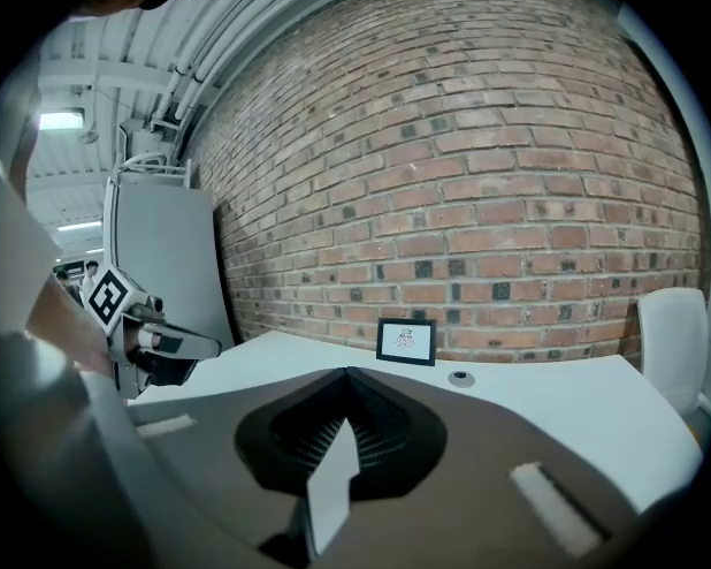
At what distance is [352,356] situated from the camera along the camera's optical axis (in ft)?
1.572

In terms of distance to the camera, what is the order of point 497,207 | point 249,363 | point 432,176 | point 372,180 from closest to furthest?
point 497,207
point 432,176
point 372,180
point 249,363

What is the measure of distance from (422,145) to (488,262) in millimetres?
314

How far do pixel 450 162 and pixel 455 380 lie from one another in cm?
48.3

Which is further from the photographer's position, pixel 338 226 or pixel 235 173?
pixel 235 173

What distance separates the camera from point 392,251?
429mm

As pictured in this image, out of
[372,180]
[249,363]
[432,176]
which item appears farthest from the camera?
[249,363]

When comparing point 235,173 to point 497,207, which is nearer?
point 497,207

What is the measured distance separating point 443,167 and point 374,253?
0.271 metres

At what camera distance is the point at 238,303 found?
0.859m

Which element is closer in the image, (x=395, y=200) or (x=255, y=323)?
(x=395, y=200)

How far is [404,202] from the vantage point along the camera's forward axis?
0.392m

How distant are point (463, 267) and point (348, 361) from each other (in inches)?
14.86

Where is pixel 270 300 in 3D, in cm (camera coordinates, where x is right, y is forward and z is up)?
(-36.5, 70.2, -6.7)

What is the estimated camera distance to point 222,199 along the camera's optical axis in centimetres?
79.1

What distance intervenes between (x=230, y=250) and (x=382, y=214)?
0.844m

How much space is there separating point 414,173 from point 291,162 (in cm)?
43.3

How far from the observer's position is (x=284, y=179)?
54.8 centimetres

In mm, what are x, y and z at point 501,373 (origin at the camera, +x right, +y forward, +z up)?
(323, 296, -197)

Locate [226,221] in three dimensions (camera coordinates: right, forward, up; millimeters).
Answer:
(-719, 798, 351)

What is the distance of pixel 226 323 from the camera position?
811mm

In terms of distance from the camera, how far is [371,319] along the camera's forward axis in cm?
49.5

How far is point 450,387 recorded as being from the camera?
0.302m
